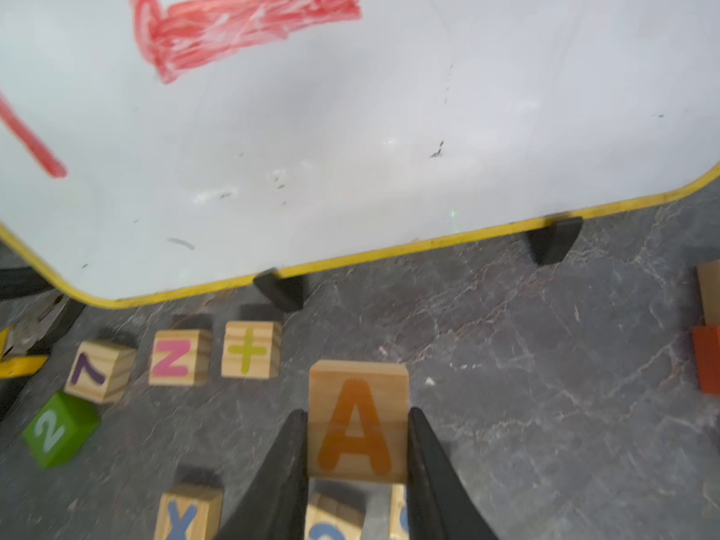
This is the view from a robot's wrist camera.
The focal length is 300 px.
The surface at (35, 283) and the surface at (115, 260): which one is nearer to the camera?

the surface at (115, 260)

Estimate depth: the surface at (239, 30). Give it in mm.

107 mm

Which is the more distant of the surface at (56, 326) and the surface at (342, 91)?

the surface at (56, 326)

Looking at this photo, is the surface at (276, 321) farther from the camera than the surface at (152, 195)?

yes

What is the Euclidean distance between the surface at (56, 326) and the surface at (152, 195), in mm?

142 mm

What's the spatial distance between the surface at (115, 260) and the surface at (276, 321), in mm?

93 mm

